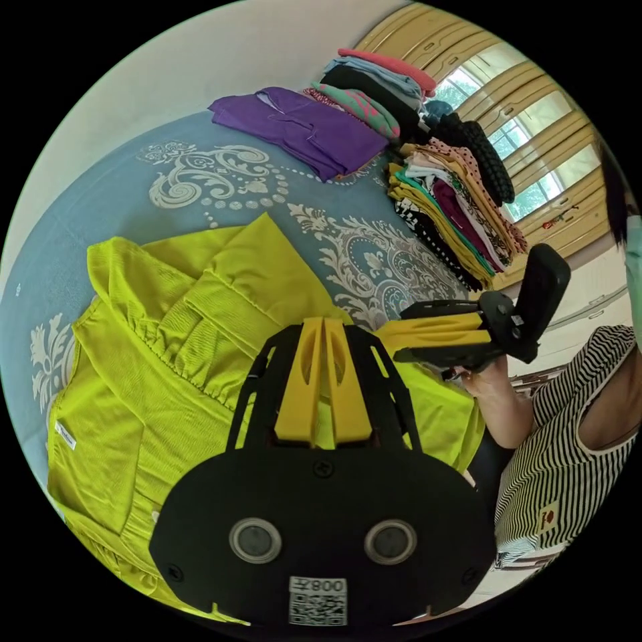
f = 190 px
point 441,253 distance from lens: 17 inches
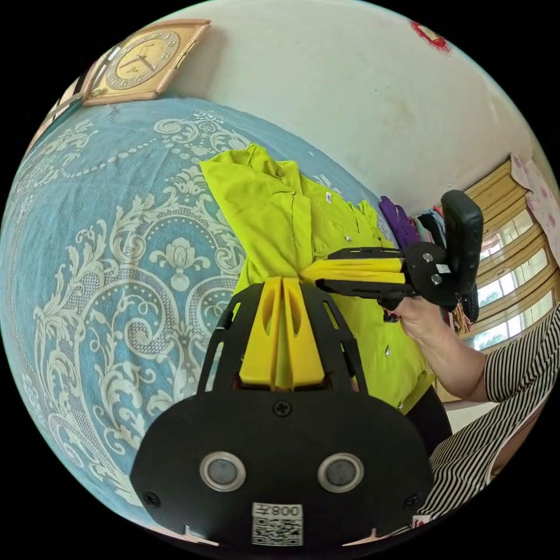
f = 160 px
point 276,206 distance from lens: 10 inches
